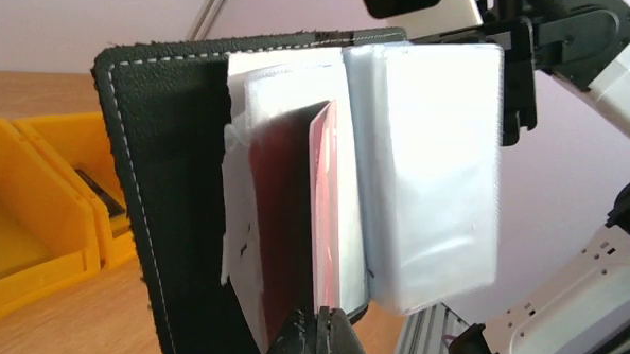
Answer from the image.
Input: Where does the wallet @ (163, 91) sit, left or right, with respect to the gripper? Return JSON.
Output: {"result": "left"}
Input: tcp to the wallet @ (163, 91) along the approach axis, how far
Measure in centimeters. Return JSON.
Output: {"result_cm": 5}
